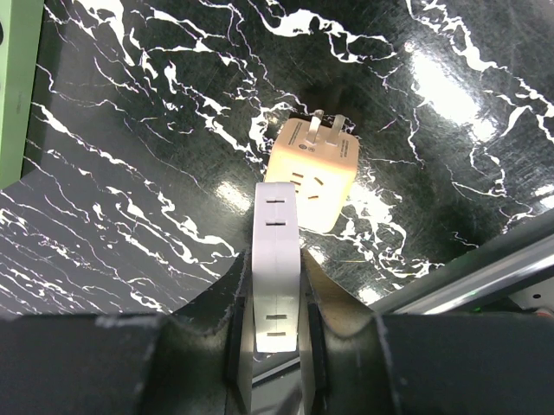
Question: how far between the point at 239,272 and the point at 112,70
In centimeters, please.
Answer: Approximately 23.9 cm.

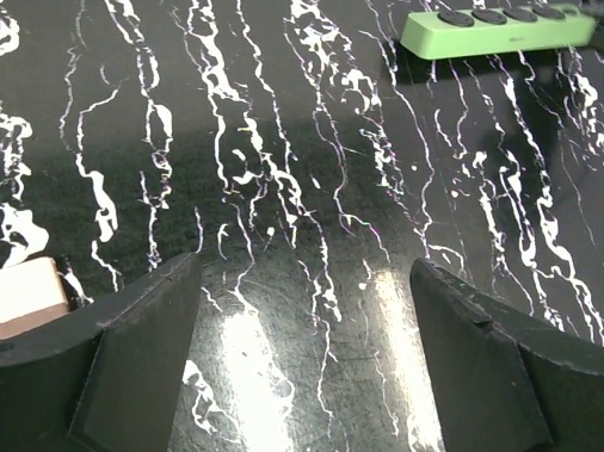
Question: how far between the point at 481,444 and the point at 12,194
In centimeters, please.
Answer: Approximately 33.6 cm.

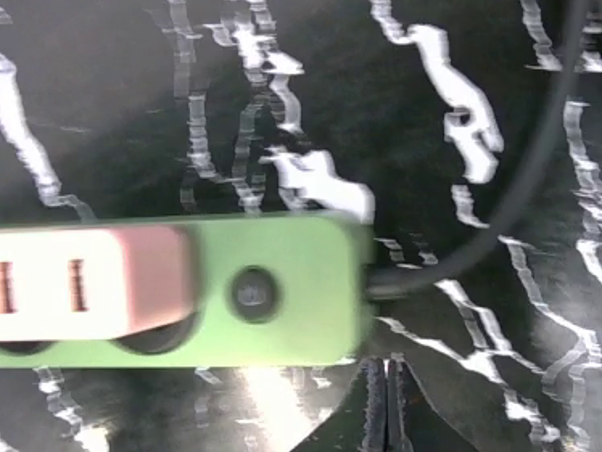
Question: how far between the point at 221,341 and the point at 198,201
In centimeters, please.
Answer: Approximately 5.4 cm.

